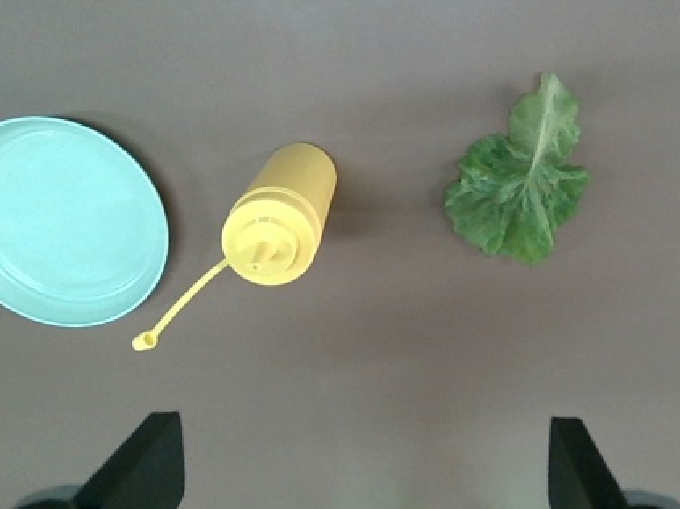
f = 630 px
1. Relative to the yellow squeeze bottle at x=274, y=223, which way, left or right in the camera view, is the gripper's sideways misalignment?
Options: left | right
right
2. Is the gripper's right side, from the camera's view, the side facing the green lettuce leaf?
Options: yes | no
yes
3. In Hebrew reading order, which of the yellow squeeze bottle at x=274, y=223 or the green lettuce leaf would be read first?
Options: the green lettuce leaf | the yellow squeeze bottle
the green lettuce leaf
